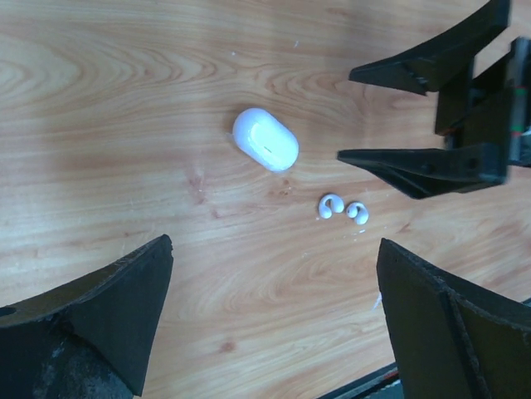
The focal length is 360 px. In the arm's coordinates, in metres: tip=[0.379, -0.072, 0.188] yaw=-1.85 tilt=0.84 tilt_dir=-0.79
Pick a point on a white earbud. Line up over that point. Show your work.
White earbud: pixel (333, 199)
Where the gripper would land: (173, 187)
Error right in the picture ≈ 0.167 m
Error up in the picture ≈ -0.023 m
Picture right, in the arm's axes = (cos(yaw), sin(yaw)) = (cos(-1.85), sin(-1.85)) = (-0.276, -0.961)
Picture up, in the arm's axes = (-sin(yaw), cos(yaw)) = (0.961, -0.276)
Move = error right × picture right + error up × picture up = 0.167 × (-0.276, -0.961) + (-0.023) × (0.961, -0.276) = (-0.068, -0.154) m
Goal = tip + move = (0.379, -0.072) + (-0.068, -0.154) = (0.311, -0.226) m
Distance to move = √((-0.068)² + (-0.154)²) = 0.168 m
Lined up before the move (within 0.02 m)? 0.168 ≥ 0.02, so no
